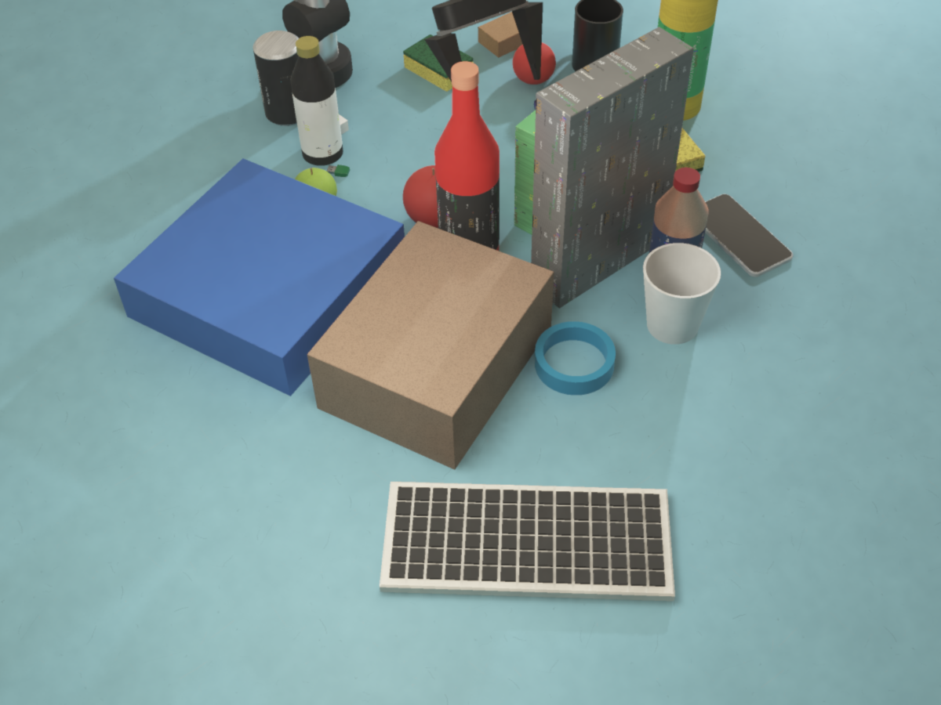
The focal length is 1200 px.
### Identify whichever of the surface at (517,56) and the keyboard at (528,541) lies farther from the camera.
the surface at (517,56)

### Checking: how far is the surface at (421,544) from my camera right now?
1.25 m

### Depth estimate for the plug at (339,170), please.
1.65 m

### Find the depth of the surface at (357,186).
1.64 m

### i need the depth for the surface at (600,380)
1.39 m

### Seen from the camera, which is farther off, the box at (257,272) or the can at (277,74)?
the can

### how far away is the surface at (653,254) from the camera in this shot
1.41 m

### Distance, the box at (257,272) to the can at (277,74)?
0.36 m

